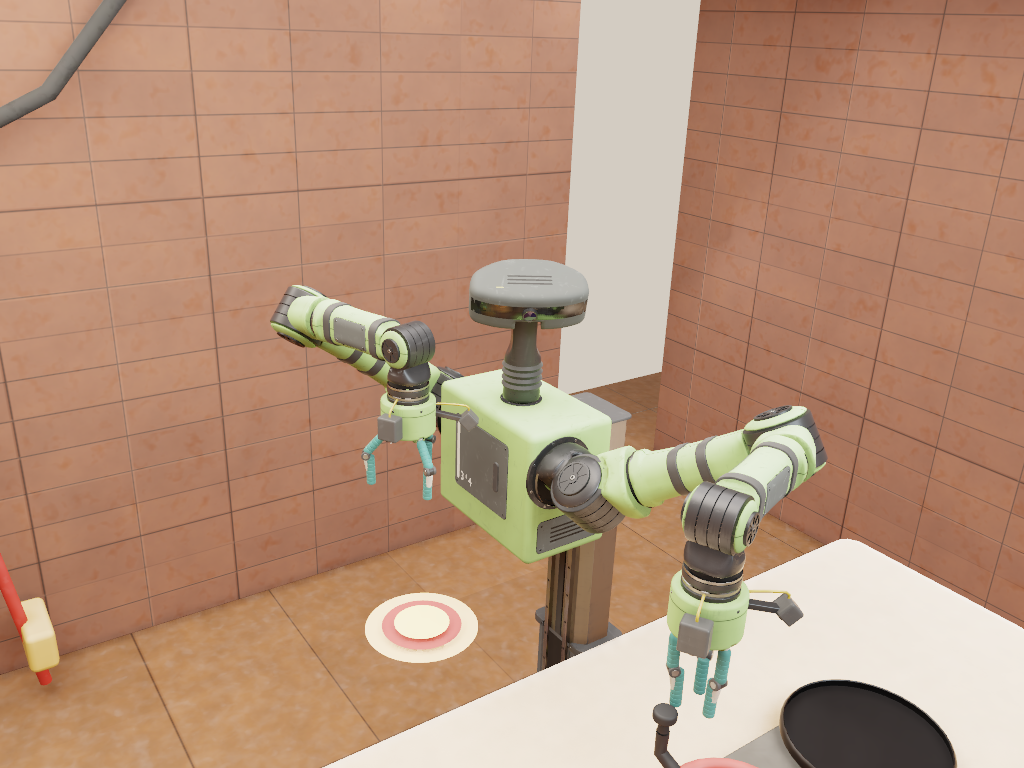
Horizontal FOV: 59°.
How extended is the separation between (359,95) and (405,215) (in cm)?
43.1

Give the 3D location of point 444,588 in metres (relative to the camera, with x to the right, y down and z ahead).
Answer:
(-0.251, 0.761, 3.348)

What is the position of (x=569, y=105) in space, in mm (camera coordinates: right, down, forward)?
(215, -1040, 3360)

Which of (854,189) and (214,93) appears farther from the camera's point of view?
(854,189)

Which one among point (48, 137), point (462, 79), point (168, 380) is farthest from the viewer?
point (462, 79)

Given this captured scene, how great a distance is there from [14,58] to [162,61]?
14.55 inches

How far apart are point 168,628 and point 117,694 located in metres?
0.330

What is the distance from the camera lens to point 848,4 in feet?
10.500

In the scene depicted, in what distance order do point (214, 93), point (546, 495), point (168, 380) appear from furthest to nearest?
point (168, 380), point (214, 93), point (546, 495)

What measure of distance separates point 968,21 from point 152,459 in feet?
9.711

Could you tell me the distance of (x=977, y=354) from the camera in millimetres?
3047

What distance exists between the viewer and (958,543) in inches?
127.28

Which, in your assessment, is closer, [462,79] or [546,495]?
[546,495]

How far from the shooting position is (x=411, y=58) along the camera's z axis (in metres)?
2.941

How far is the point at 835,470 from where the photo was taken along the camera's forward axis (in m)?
3.618

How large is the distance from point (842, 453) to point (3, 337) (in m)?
2.962

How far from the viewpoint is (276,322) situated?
1.471 metres

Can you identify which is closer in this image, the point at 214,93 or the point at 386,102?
the point at 214,93

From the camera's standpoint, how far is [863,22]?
3.166 meters

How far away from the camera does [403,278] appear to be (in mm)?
3193

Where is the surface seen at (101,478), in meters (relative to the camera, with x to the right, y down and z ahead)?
(-1.281, 0.295, 2.806)

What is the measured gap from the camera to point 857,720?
3.716 ft

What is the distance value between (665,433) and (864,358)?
121.0 cm
